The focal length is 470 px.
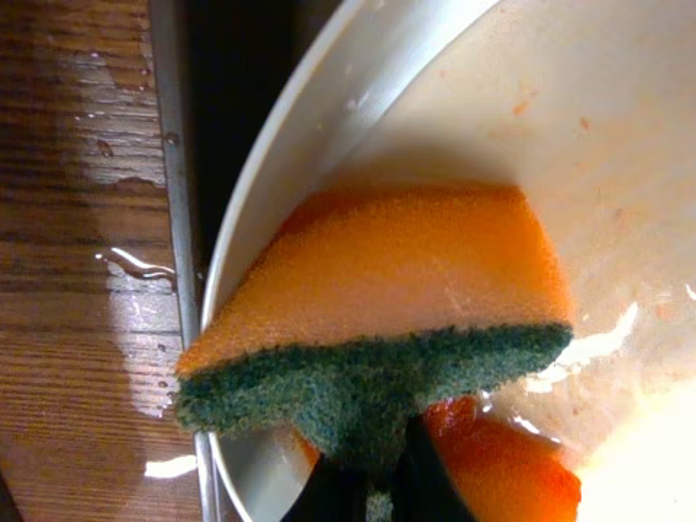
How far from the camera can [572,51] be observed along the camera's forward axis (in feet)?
0.210

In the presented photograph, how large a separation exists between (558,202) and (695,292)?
0.112 feet

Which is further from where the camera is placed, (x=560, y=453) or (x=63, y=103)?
(x=560, y=453)

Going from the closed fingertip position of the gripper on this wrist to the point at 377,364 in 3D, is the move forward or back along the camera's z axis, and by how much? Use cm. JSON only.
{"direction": "back", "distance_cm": 3.0}

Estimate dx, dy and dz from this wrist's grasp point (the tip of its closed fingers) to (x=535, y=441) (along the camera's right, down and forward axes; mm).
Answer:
(36, 7, 9)

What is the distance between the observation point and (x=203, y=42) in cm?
7.1

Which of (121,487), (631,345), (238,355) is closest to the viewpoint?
(238,355)

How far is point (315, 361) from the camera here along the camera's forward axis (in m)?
0.065

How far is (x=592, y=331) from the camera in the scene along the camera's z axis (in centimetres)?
8.8

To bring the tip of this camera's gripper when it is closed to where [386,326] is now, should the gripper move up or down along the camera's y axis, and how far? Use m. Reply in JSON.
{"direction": "up", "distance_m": 0.025}

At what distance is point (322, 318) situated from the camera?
0.216 ft

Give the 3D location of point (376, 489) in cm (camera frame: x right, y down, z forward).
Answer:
(0.4, 3.3, 6.8)

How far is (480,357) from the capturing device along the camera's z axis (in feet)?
0.209

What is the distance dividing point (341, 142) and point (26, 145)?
0.172ft

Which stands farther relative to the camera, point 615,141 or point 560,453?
point 560,453

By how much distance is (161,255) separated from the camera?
9.1 cm

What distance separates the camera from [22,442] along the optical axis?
0.392 feet

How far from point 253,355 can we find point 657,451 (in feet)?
0.322

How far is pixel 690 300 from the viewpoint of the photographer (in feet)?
0.273

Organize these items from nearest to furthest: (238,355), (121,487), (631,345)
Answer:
1. (238,355)
2. (631,345)
3. (121,487)

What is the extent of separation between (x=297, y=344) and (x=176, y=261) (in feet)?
0.122

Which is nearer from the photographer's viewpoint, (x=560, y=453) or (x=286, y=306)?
(x=286, y=306)

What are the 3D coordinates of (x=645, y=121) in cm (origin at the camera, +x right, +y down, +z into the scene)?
(4.6, -2.1, 6.8)

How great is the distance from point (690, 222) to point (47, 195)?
0.365ft

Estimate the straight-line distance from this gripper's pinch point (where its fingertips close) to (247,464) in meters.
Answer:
0.028

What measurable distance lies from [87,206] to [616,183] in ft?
0.296

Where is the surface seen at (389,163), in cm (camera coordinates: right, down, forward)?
(0.7, -1.5, 7.4)
